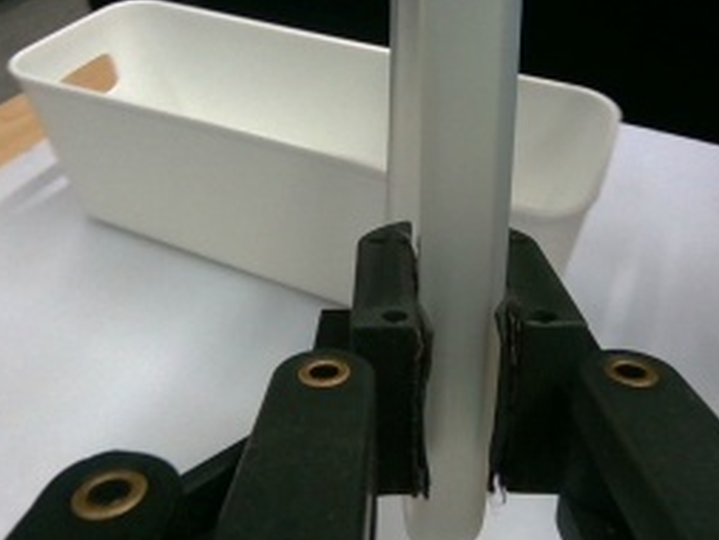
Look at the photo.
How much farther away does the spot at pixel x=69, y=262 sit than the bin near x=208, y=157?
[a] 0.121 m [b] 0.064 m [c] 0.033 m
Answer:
b
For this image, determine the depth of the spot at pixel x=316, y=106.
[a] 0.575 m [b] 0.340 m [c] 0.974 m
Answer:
b
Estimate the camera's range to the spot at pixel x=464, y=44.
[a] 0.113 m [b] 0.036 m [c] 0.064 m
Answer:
c
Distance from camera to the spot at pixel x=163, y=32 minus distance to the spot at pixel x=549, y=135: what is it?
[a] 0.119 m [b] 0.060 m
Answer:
b
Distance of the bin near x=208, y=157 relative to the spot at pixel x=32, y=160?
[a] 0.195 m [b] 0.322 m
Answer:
a
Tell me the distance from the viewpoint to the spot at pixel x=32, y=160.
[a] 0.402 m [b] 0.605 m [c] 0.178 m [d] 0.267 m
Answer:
a
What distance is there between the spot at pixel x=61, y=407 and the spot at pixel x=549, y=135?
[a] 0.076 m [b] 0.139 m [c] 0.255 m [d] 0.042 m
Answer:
c
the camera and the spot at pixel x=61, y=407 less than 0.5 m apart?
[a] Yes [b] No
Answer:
a
